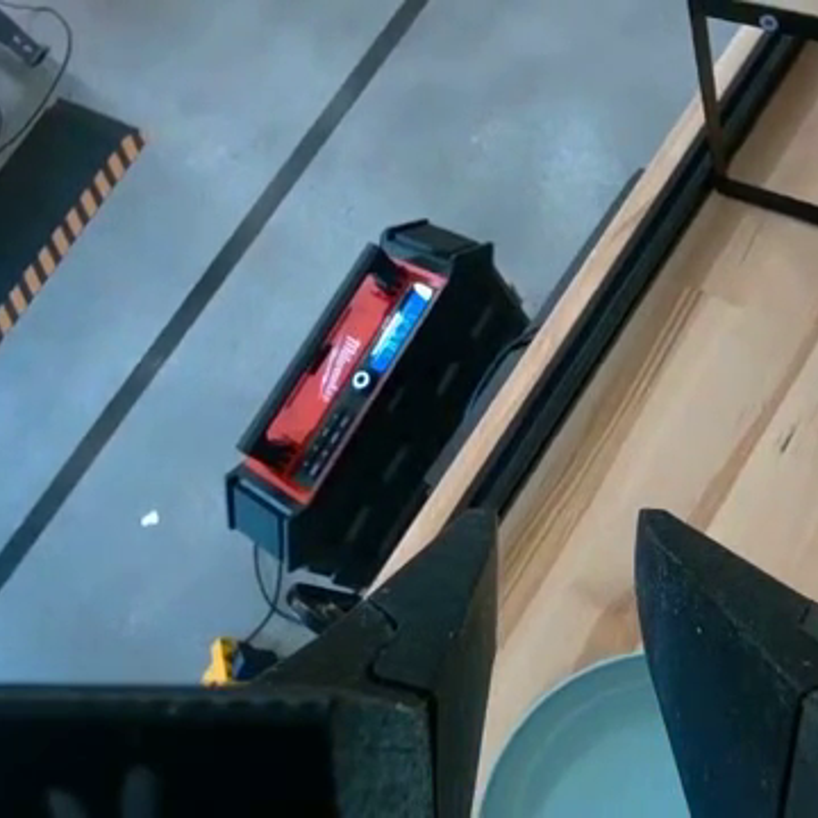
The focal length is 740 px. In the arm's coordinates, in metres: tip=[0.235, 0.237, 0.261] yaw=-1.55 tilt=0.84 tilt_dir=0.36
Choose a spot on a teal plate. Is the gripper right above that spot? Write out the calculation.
Teal plate: pixel (587, 764)
Spot straight below the gripper: (736, 681)
Offset right in the picture ≈ -0.074 m
Offset up in the picture ≈ -0.035 m
Picture right, in the arm's axes = (cos(yaw), sin(yaw)) = (cos(-1.55), sin(-1.55)) = (0.021, -1.000)
Picture up, in the arm's axes = (-sin(yaw), cos(yaw)) = (1.000, 0.021)
Move = offset right × picture right + offset up × picture up = -0.074 × (0.021, -1.000) + (-0.035) × (1.000, 0.021) = (-0.037, 0.073) m
Target = tip + move = (0.235, 0.237) + (-0.037, 0.073) = (0.198, 0.310) m
Distance to move = √((-0.037)² + 0.073²) = 0.082 m
Lined up (within 0.02 m)? 0.082 ≥ 0.02, so no
